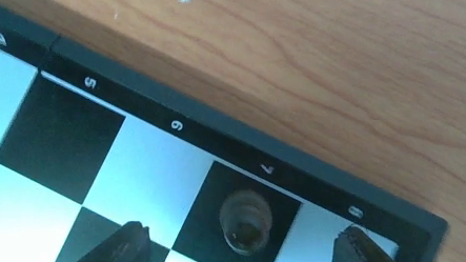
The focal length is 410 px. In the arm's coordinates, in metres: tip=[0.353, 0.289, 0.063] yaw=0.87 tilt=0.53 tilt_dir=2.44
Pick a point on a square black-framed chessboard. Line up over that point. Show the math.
Square black-framed chessboard: pixel (41, 145)
Where the gripper would land: (246, 239)
Offset right in the picture ≈ -0.066 m
Offset up in the picture ≈ 0.023 m
Picture right, in the arm's axes = (cos(yaw), sin(yaw)) = (cos(0.87), sin(0.87)) = (0.645, 0.764)
Picture up, in the arm's axes = (-sin(yaw), cos(yaw)) = (-0.764, 0.645)
Move = offset right · picture right + offset up · picture up = -0.066 · (0.645, 0.764) + 0.023 · (-0.764, 0.645) = (-0.060, -0.036) m
New position = tip + move = (0.353, 0.289) + (-0.060, -0.036) = (0.293, 0.253) m
Length of the move = √((-0.060)² + (-0.036)²) = 0.070 m
Lined up before moving (within 0.02 m)? 0.070 ≥ 0.02, so no
